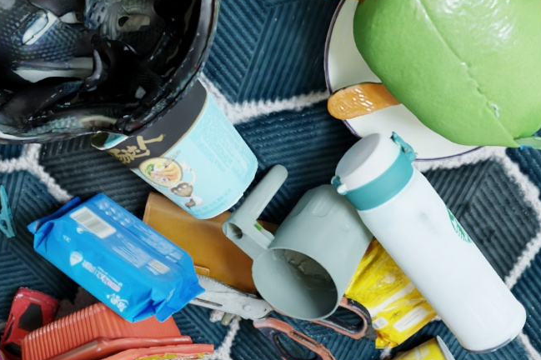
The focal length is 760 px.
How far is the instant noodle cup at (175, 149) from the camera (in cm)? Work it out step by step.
Edge pixels: (92, 138), (257, 167)
Actual size across the view ≈ 14.7 cm
Apparent size = √((257 − 92)² + (167 − 138)²) = 168 px
Distance from the camera = focal length × actual size ÷ apparent size = 760 × 14.7 ÷ 168 = 66.5 cm
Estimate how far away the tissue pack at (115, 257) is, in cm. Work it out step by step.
Edge pixels: (54, 212), (183, 308)
Actual size across the view ≈ 14.8 cm
Apparent size = √((183 − 54)² + (308 − 212)²) = 161 px
Distance from the camera = focal length × actual size ÷ apparent size = 760 × 14.8 ÷ 161 = 69.9 cm
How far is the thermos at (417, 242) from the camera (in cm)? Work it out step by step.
Edge pixels: (354, 144), (512, 340)
Actual size across the view ≈ 22.5 cm
Apparent size = √((512 − 354)² + (340 − 144)²) = 252 px
Distance from the camera = focal length × actual size ÷ apparent size = 760 × 22.5 ÷ 252 = 67.9 cm
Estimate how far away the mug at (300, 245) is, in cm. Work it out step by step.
Edge pixels: (230, 215), (337, 308)
Actual size across the view ≈ 12.9 cm
Apparent size = √((337 − 230)² + (308 − 215)²) = 142 px
Distance from the camera = focal length × actual size ÷ apparent size = 760 × 12.9 ÷ 142 = 69.0 cm
